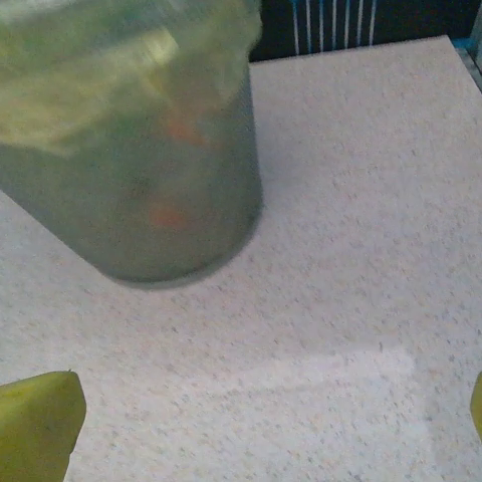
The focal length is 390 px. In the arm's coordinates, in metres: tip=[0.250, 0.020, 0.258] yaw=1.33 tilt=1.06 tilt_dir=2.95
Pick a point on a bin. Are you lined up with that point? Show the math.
Bin: at (119, 192)
Going straight down, the gripper lands at: (308, 473)
Error right in the image ≈ -0.112 m
Error up in the image ≈ 0.153 m
Image right, in the arm's axes = (cos(yaw), sin(yaw)) = (cos(1.33), sin(1.33)) = (0.238, 0.971)
Image up, in the arm's axes = (-sin(yaw), cos(yaw)) = (-0.971, 0.238)
Move = error right * image right + error up * image up = -0.112 * (0.238, 0.971) + 0.153 * (-0.971, 0.238) = (-0.175, -0.072) m
Target = tip + move = (0.250, 0.020) + (-0.175, -0.072) = (0.075, -0.052) m
Distance to move = sqrt((-0.175)^2 + (-0.072)^2) = 0.189 m
Lined up (within 0.02 m)? 0.189 >= 0.02, so no
